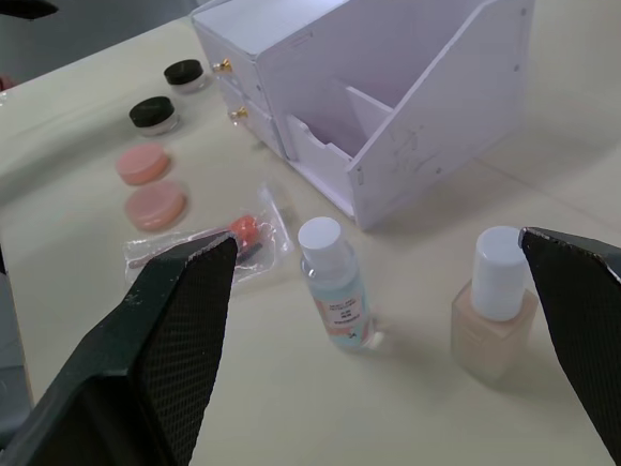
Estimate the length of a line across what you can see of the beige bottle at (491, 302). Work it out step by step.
True size ≈ 3.5 cm
Edges: (461, 293), (533, 315)
Size in the image = √((533 − 461)² + (315 − 293)²) = 75 px
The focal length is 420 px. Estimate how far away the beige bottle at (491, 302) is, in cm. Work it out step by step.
Distance from the camera = focal length × true size ÷ size in the image = 420 × 3.5 ÷ 75 = 19.6 cm
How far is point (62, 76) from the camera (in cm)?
70.7
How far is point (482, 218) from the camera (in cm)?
33.9
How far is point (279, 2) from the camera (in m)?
0.402
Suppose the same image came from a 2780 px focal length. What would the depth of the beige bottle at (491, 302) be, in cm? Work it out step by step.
Distance from the camera = focal length × true size ÷ size in the image = 2780 × 3.5 ÷ 75 = 129.7 cm
